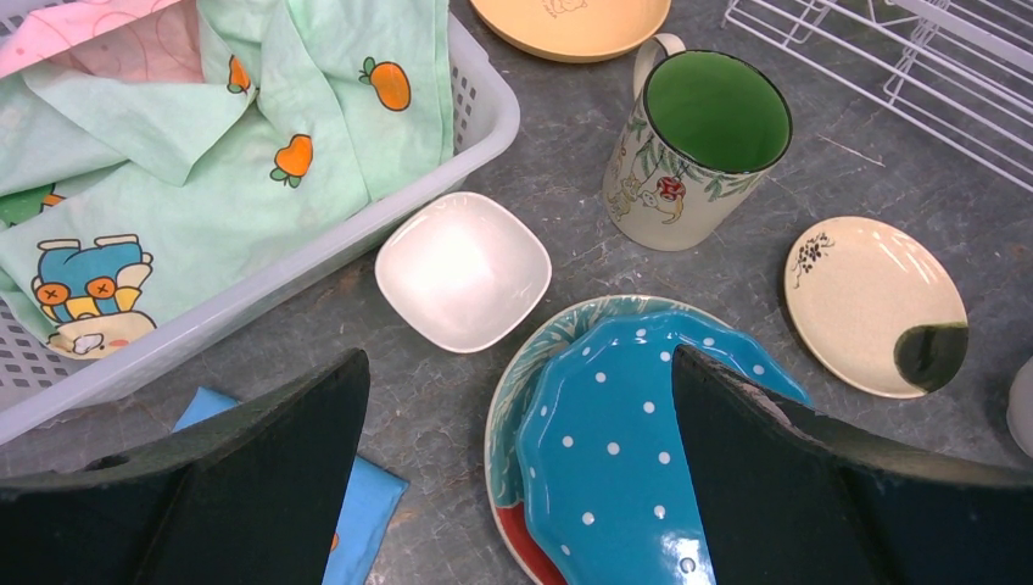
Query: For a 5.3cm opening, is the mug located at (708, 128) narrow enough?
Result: no
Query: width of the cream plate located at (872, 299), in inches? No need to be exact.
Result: Just about 6in.
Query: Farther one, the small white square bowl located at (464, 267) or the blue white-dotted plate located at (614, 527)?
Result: The small white square bowl lies farther out.
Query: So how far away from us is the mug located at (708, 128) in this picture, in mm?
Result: Its depth is about 400mm.
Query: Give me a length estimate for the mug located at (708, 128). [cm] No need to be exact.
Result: That's around 14cm.
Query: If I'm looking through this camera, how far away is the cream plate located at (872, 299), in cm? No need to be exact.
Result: 43cm, roughly.
